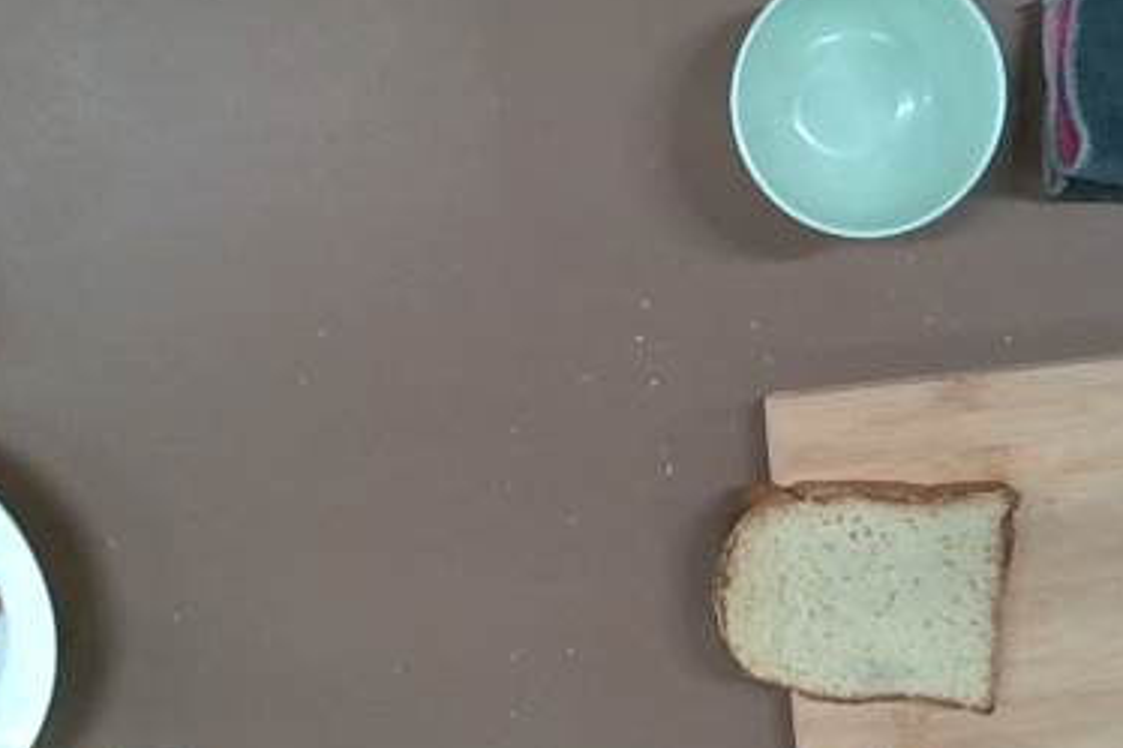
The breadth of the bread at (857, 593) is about 13.8 centimetres.
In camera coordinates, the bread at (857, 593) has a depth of 56.5 centimetres.
